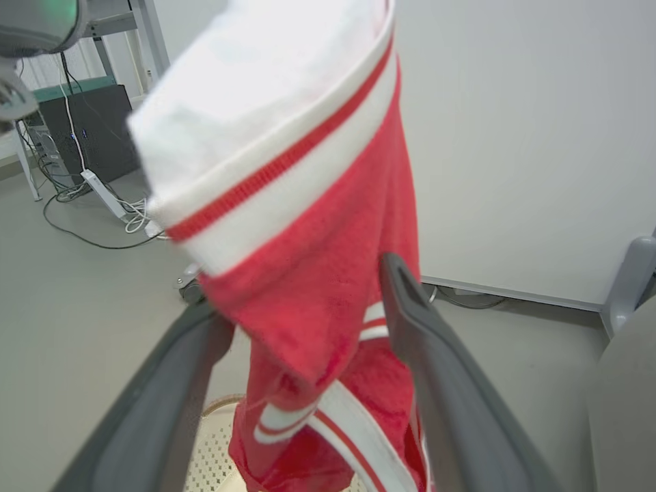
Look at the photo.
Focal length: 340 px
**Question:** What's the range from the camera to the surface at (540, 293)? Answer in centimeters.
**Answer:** 70.2 cm.

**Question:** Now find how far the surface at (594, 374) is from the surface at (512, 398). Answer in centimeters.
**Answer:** 17.3 cm.

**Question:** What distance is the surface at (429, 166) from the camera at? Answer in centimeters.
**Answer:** 64.3 cm.

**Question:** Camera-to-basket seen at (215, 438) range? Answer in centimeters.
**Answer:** 46.1 cm.

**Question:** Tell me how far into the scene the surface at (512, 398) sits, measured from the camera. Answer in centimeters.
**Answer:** 59.9 cm.

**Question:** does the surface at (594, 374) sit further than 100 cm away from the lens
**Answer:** No.

